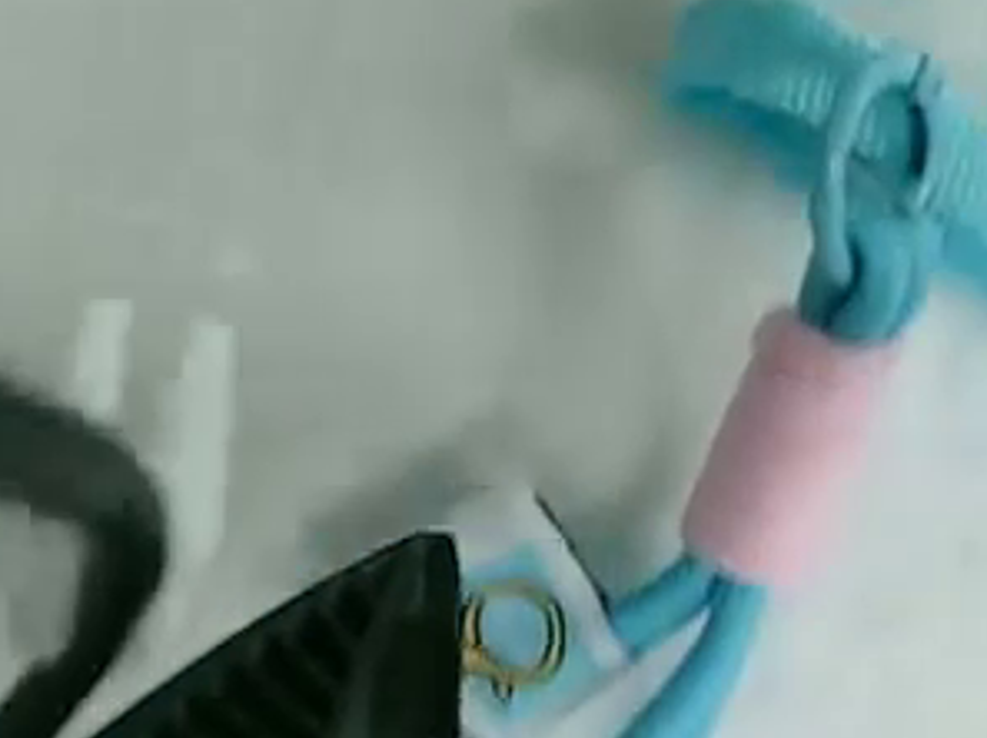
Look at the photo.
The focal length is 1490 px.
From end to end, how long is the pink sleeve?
around 2.9 centimeters
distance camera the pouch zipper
around 16.4 centimeters
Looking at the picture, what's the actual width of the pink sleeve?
around 1.5 centimeters
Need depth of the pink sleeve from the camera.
around 16.8 centimeters
